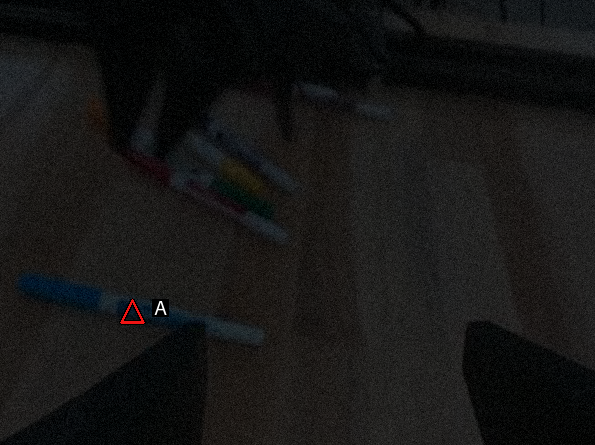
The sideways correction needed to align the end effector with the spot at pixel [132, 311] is 89 mm left.
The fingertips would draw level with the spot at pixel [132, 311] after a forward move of 184 mm.
